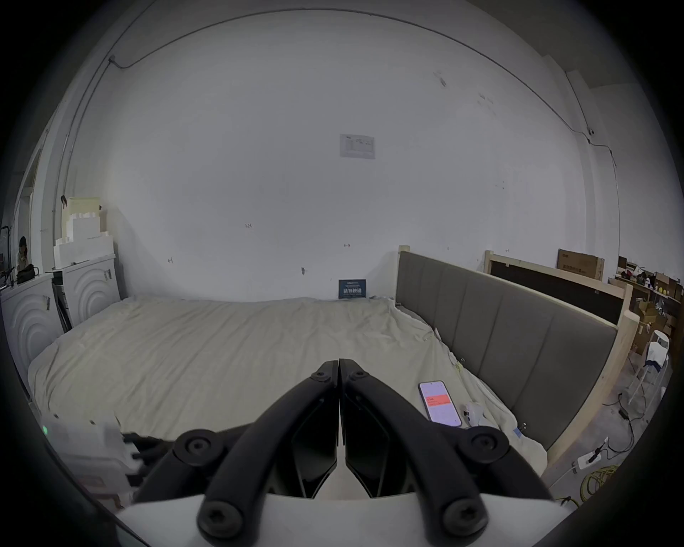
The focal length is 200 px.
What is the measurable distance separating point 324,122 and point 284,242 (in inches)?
31.91

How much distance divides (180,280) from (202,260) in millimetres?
253

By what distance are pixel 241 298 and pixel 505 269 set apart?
6.242ft

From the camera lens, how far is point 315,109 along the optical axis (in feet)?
3.303

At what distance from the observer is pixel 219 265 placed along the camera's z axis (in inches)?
45.02

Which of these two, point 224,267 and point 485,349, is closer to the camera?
point 485,349

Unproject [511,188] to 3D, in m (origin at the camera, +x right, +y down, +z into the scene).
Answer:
(1.530, -0.774, 1.295)

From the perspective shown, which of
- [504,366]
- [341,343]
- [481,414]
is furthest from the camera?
[341,343]

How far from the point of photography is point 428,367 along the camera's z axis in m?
0.551

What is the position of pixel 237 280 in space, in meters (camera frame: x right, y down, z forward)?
(-0.665, 0.042, 1.180)

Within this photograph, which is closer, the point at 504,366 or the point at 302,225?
the point at 504,366

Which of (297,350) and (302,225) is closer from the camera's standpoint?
(297,350)

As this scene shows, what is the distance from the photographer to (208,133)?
932 mm

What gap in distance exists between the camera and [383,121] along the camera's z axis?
3.540ft

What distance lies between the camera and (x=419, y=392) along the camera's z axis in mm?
464

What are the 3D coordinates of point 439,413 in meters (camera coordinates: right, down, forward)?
(0.239, 0.343, 0.385)

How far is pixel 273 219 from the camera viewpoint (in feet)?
3.736

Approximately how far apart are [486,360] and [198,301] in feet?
4.863

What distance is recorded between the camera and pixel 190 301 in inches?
42.05

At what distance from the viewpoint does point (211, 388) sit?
1.441 ft

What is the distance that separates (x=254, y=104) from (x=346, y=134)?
25.89 inches

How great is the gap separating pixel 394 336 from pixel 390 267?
62.1cm

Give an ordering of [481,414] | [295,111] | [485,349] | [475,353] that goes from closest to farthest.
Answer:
[481,414] → [485,349] → [475,353] → [295,111]
